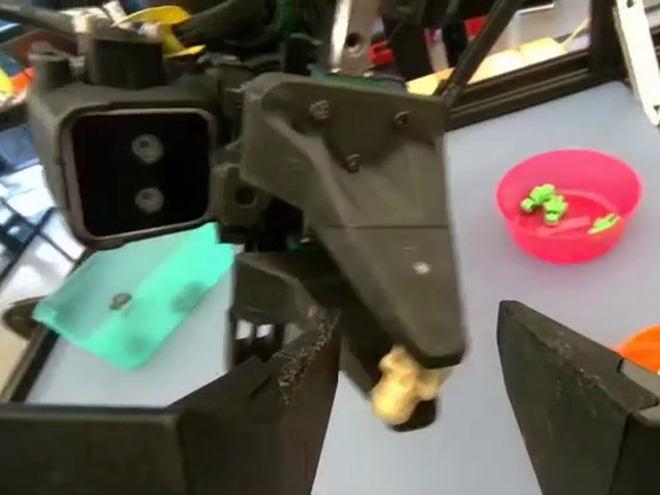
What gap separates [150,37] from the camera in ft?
0.458

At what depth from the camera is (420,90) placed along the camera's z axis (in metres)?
0.669

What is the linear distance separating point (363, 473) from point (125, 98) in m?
0.285

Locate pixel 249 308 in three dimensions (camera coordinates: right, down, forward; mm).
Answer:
(-27, 21, 154)

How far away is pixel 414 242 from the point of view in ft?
0.337

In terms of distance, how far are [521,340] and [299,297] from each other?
2.55 inches

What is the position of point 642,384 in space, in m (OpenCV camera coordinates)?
(0.047, 0.021, 0.062)

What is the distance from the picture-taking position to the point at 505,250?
0.403m

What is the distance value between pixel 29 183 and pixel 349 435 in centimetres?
401.9

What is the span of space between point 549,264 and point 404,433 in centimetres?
19.1

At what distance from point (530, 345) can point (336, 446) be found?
0.943 ft

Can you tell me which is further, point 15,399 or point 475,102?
point 475,102

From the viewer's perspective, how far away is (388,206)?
10.9 centimetres

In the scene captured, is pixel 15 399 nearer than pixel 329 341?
No

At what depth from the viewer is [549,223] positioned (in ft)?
1.300

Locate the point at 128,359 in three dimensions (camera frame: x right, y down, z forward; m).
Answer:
(-0.203, 0.114, 0.472)

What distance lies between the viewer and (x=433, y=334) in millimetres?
88

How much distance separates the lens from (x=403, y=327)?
0.089 metres

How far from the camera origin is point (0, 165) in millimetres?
3606

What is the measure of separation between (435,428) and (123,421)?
12.51 inches

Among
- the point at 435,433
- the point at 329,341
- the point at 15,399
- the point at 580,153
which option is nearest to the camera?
the point at 329,341

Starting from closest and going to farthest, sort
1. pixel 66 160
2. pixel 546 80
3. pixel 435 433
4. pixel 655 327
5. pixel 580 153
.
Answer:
pixel 66 160
pixel 655 327
pixel 435 433
pixel 580 153
pixel 546 80

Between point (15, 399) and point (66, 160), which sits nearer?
point (66, 160)
